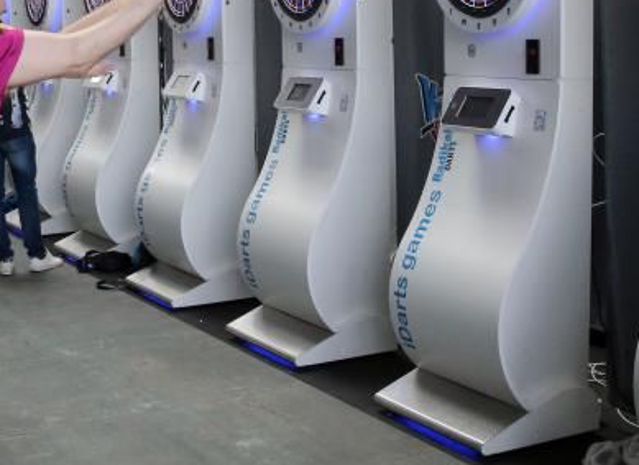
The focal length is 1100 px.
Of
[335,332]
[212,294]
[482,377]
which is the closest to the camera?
[482,377]

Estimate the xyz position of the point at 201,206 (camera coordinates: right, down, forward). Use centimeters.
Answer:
(-59, -13, 550)

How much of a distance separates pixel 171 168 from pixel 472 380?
2271 millimetres

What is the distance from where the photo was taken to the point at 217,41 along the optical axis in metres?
5.46

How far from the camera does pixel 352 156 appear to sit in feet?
15.3

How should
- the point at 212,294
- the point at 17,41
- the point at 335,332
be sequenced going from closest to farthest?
the point at 17,41, the point at 335,332, the point at 212,294

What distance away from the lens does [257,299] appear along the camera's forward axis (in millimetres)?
5591

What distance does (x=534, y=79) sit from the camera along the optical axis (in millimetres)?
3787

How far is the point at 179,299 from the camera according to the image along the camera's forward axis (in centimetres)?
553

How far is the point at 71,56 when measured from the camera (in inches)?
74.7

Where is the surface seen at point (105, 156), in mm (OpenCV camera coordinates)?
(-1264, -444, 6402)

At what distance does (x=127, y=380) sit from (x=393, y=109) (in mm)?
1607

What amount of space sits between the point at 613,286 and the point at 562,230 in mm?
434

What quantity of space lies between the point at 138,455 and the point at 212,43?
2.45 metres

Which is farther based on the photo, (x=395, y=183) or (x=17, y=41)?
(x=395, y=183)

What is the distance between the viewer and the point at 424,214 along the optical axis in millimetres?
4094

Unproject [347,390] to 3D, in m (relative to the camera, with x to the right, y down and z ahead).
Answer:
(0.10, 0.62, 4.47)

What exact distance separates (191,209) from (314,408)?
5.13 feet

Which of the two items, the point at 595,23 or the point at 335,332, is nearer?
the point at 595,23

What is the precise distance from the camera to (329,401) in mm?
4328

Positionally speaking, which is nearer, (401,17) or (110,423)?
(110,423)

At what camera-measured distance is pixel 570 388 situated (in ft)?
13.0

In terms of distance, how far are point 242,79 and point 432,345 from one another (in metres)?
2.03
